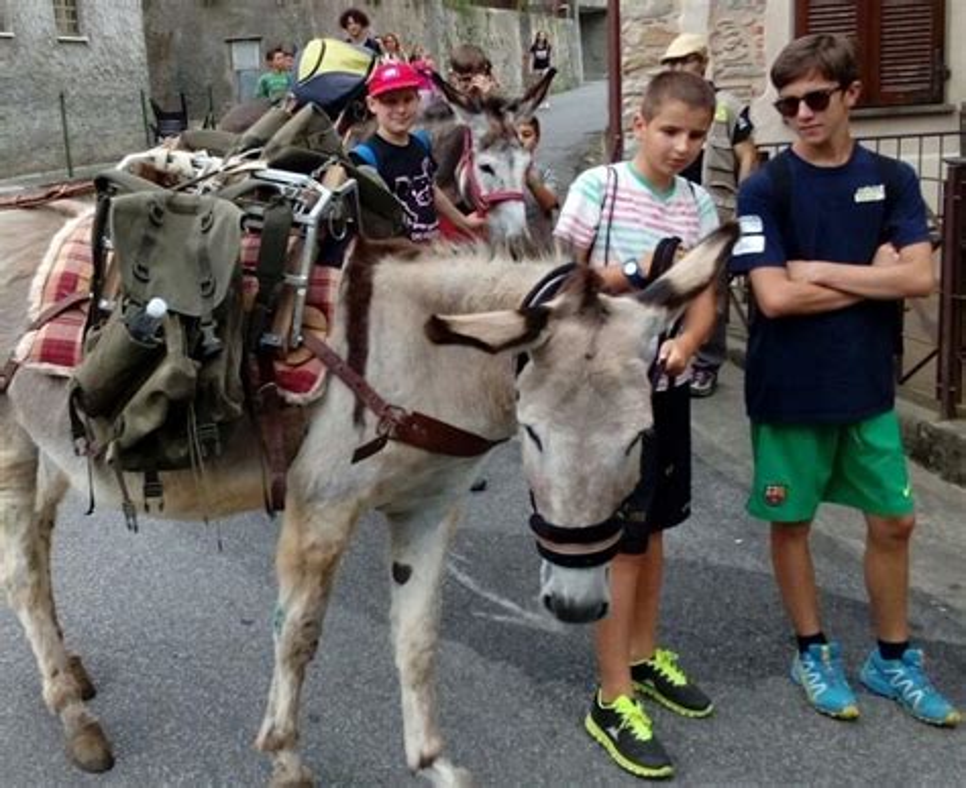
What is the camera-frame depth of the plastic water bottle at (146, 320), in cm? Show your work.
Edges: (149, 299), (149, 344)
Physical size across the line of sight: about 10.5 cm
Apparent size = 344 - 299 = 45 px
Focal length: about 1130 px
Distance = focal length * physical size / apparent size = 1130 * 10.5 / 45 = 263.7 cm
